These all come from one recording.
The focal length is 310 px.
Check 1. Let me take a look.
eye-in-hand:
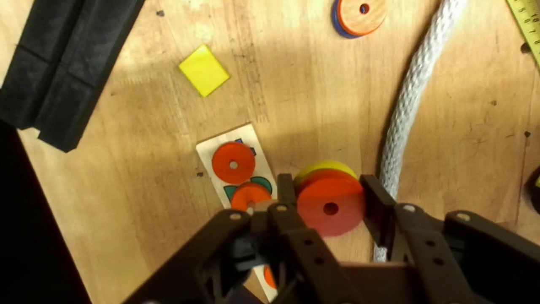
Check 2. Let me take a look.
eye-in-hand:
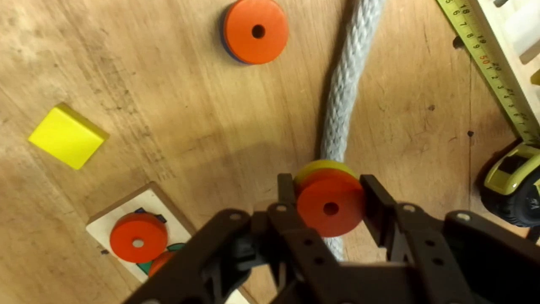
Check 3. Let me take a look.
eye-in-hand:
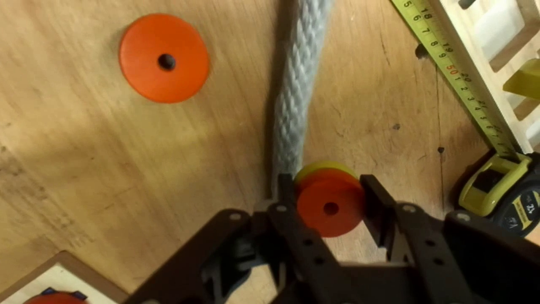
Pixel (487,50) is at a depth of 19.6 cm.
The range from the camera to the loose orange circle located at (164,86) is 13.5 cm.
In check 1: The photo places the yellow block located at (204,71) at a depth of 25.3 cm.
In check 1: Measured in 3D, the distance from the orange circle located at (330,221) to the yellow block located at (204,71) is 16.5 cm.
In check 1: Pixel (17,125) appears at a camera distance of 26.5 cm.
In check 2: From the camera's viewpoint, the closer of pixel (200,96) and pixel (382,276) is pixel (382,276).
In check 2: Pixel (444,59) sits 22.1 cm from the camera.
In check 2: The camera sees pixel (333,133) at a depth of 21.4 cm.
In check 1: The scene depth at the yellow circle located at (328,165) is 15.9 cm.
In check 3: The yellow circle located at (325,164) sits 15.8 cm from the camera.
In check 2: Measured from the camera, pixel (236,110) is 21.0 cm away.
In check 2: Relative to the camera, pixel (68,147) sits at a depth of 19.0 cm.
